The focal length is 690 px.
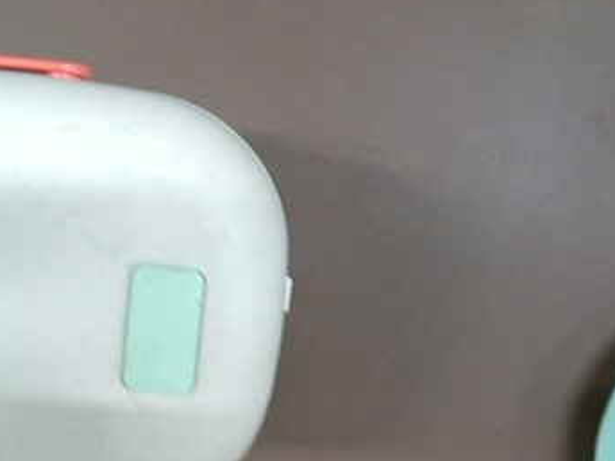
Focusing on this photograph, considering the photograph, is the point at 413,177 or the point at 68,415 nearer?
the point at 68,415

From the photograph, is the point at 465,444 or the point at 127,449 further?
the point at 465,444

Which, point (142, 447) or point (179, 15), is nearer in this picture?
point (142, 447)

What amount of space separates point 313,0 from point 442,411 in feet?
0.85

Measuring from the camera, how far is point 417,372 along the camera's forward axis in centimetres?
42.1

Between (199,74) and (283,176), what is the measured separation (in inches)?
3.02

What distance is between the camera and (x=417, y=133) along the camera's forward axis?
1.354 feet

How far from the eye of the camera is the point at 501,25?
41.0 cm

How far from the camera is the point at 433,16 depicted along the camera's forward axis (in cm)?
40.9

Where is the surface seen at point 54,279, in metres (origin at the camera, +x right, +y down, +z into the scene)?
(-0.085, 0.017, 0.229)

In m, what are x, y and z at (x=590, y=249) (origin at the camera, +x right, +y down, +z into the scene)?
(0.171, 0.012, 0.419)

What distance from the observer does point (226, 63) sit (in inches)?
16.04

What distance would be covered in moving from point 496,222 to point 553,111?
0.07 meters

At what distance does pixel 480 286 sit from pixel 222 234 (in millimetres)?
230

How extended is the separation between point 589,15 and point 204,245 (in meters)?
0.30

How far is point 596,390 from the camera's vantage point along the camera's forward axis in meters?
0.42

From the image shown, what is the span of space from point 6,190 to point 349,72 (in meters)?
0.23

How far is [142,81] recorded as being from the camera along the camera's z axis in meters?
0.41

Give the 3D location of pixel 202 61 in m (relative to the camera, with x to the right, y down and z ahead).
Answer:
(-0.061, -0.098, 0.407)

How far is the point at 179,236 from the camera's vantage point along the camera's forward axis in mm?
231

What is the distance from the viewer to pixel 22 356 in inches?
9.07
